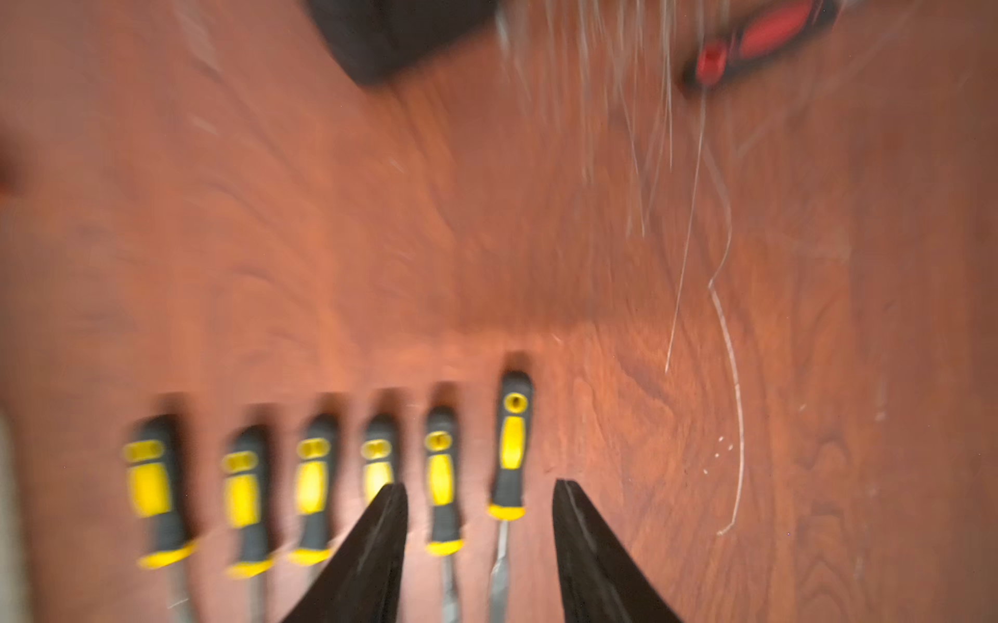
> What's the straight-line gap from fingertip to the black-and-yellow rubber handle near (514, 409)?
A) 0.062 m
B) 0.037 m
A
